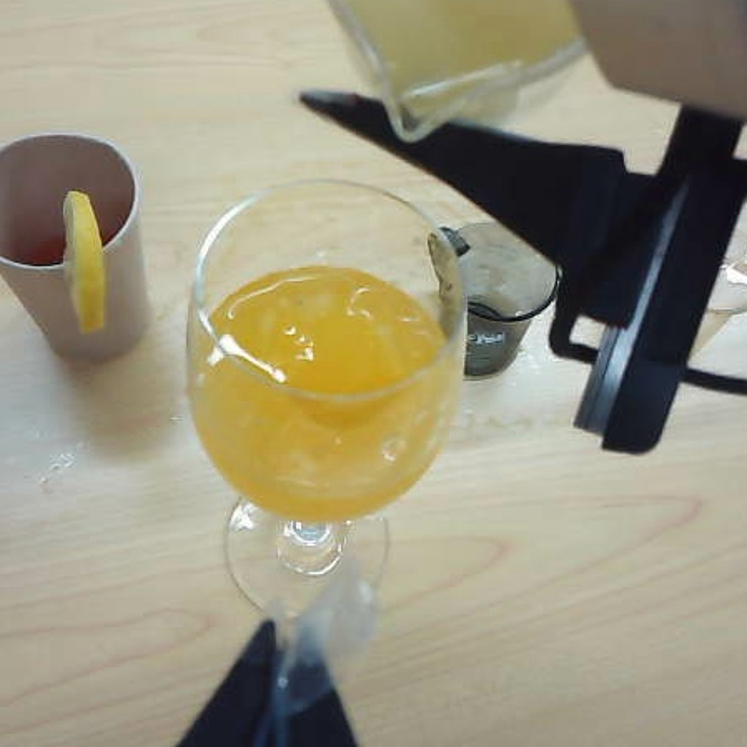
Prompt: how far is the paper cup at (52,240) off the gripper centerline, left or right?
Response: left by 14.4 cm

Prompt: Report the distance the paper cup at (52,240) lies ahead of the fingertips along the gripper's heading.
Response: 28.7 cm

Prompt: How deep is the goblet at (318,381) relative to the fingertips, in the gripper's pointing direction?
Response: 9.6 cm

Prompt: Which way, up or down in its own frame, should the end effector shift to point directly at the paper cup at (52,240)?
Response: down

